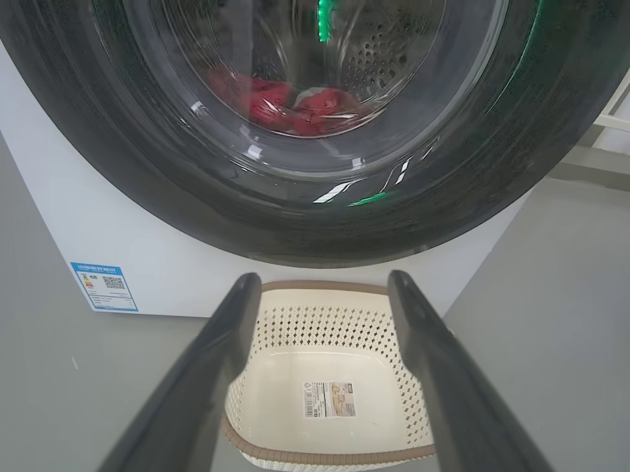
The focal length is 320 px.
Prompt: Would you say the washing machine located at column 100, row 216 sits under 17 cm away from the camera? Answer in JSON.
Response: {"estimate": false}

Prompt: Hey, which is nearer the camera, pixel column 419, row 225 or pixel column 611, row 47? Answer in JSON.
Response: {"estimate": "pixel column 611, row 47"}

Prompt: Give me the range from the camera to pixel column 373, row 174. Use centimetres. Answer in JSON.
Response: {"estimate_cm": 35.3}

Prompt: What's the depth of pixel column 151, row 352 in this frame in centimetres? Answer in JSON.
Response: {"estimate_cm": 45.8}

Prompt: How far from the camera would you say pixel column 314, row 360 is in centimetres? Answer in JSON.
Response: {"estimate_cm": 50.4}

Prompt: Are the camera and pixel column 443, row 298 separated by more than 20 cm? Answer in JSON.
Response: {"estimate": true}

